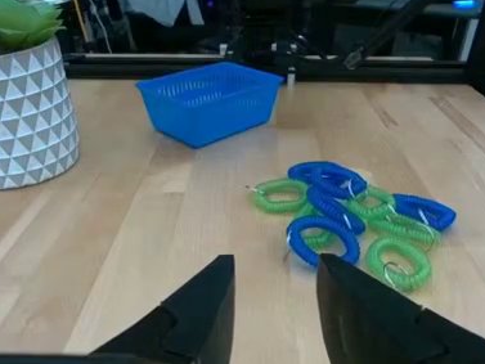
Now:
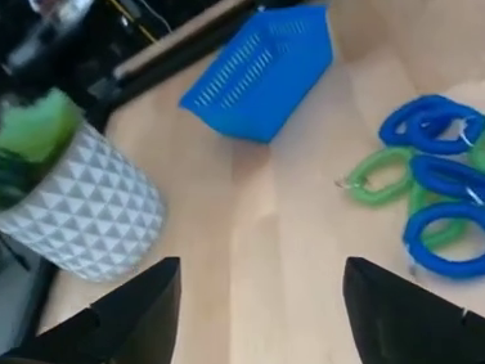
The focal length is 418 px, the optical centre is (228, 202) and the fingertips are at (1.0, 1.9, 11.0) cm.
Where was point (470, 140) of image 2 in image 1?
[353, 191]
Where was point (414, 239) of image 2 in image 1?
[295, 232]
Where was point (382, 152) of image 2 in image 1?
[288, 180]
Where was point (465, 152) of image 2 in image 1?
[345, 199]
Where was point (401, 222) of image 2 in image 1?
[287, 223]
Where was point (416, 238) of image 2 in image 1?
[297, 232]
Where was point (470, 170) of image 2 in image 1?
[345, 209]
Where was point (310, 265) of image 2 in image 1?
[202, 233]
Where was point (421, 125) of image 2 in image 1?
[321, 175]
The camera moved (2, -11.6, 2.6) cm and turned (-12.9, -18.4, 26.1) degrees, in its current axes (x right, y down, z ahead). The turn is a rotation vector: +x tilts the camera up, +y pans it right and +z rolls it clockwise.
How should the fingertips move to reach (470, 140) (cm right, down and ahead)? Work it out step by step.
In image 1: (353, 191)
Lens distortion: small
Without the rotation = (353, 191) rotated by (12.9, 18.4, -26.1) degrees = (481, -15)
Disparity in y = -15 − 140 = -155 px
Pixels from centre = -15 − 202 = -217 px
Depth = (focal length × move down − pixels from centre × move ahead) / disparity = (418 × (-11.6) − (-217) × 2.6) / (-155) = (-4848.8 − (-564.2)) / (-155) = -4284.6 / (-155) = 27.6 cm
Right of the camera ≈ 16.1 cm
Down from the camera ≈ -4.1 cm
From the fingertips = (right, down, depth) − fingertips = (16.1, -4.1, 27.6) − (1.0, 1.9, 11.0) = (15.1, -6.0, 16.6) cm
If I closed now, would that point be between the fingertips? no
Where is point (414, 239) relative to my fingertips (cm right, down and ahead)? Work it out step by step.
In image 1: (295, 232)
Lens distortion: small
Without the rotation = (295, 232) rotated by (12.9, 18.4, -26.1) degrees = (429, 67)
Disparity in y = 67 − 239 = -172 px
Pixels from centre = 67 − 202 = -135 px
Depth = (focal length × move down − pixels from centre × move ahead) / disparity = (418 × (-11.6) − (-135) × 2.6) / (-172) = (-4848.8 − (-351)) / (-172) = -4497.8 / (-172) = 26.2 cm
Right of the camera ≈ 11.8 cm
Down from the camera ≈ 2.4 cm
From the fingertips = (right, down, depth) − fingertips = (11.8, 2.4, 26.2) − (1.0, 1.9, 11.0) = (10.8, 0.5, 15.2) cm
If I closed now, would that point be between the fingertips? no
